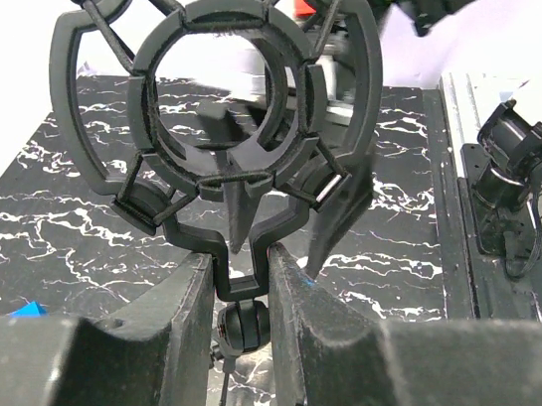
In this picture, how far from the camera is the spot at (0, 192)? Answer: 616 mm
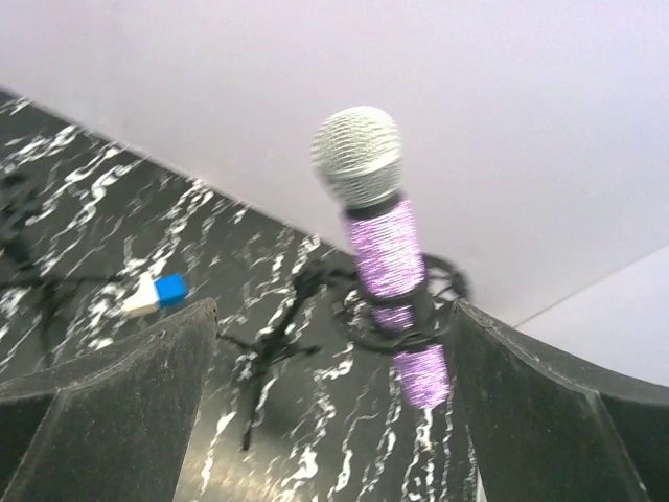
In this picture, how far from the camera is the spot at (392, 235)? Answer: 250 mm
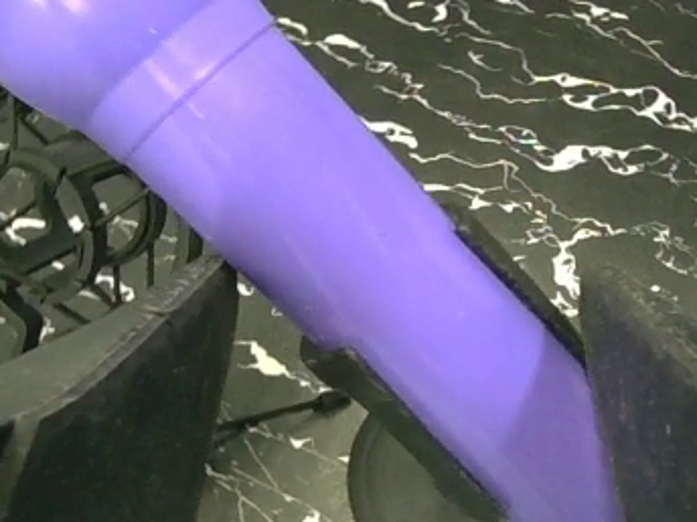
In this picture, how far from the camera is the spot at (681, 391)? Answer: 87 mm
